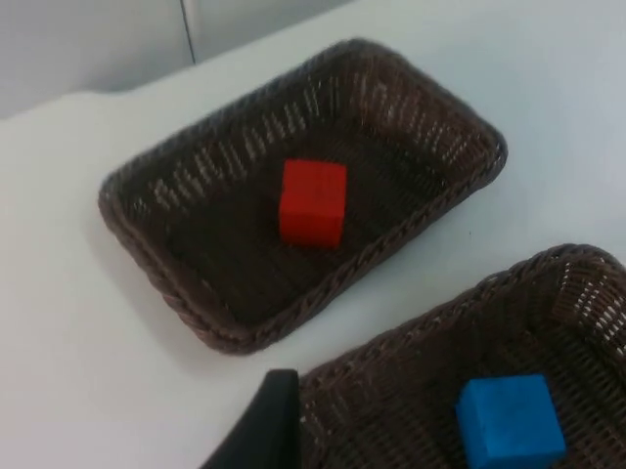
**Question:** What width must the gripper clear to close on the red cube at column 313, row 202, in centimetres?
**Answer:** 4.9 centimetres

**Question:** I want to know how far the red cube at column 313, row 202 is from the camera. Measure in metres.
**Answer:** 0.455 metres

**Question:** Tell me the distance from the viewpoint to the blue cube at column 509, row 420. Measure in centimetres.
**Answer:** 37.4 centimetres

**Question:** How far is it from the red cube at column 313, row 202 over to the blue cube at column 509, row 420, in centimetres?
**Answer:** 20.3 centimetres

